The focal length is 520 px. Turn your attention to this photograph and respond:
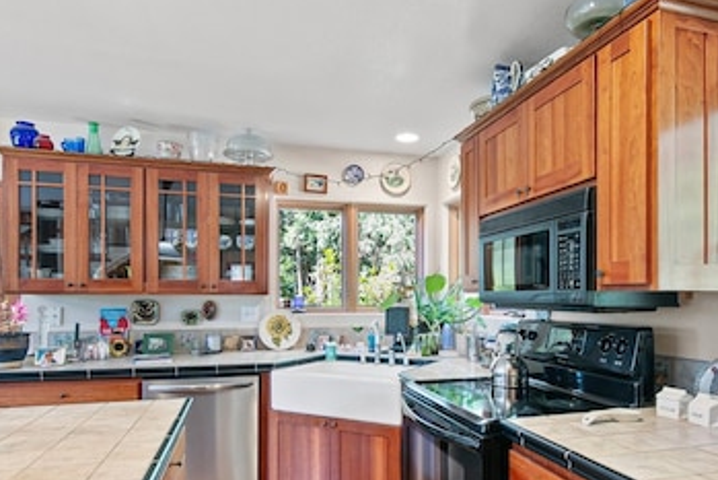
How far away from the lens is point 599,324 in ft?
6.37

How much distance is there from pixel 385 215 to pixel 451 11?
6.67ft

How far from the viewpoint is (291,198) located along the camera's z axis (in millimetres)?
3813

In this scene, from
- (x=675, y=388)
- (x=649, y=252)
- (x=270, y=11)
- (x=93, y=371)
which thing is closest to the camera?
(x=649, y=252)

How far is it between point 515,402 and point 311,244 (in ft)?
7.57

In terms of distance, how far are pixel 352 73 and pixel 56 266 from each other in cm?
209

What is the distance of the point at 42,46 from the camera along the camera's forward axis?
250 centimetres

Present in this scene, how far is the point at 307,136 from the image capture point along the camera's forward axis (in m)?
3.65

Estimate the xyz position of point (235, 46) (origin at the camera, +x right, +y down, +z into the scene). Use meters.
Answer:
(-0.54, -0.84, 2.45)

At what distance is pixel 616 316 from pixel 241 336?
243 centimetres

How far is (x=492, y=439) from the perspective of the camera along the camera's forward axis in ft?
4.95

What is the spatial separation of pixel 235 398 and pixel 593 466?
2205mm

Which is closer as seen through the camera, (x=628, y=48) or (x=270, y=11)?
(x=628, y=48)

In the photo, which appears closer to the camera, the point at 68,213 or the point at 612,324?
the point at 612,324

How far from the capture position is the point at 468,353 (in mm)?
3133

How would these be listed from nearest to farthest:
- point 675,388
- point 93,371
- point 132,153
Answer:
point 675,388, point 93,371, point 132,153

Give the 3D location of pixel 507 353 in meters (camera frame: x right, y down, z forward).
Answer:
(0.65, 0.50, 2.17)

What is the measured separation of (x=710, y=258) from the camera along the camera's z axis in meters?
1.47

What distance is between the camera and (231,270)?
3.47 meters

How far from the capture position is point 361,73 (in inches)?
105

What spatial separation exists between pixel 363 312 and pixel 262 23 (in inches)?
83.7

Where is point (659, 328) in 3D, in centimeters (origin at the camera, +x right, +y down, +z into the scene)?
(114, 34, 185)

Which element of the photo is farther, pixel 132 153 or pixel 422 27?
pixel 132 153
